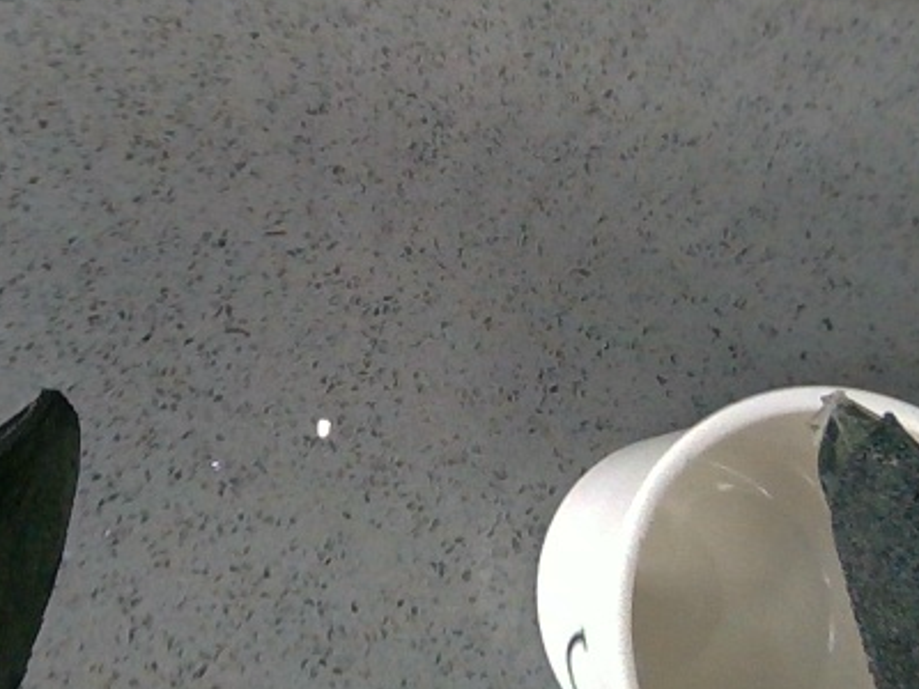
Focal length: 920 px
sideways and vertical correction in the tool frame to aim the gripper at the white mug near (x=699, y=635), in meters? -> right: 0.082 meters; down: 0.145 meters
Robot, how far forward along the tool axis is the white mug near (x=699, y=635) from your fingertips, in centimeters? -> 7.9 centimeters
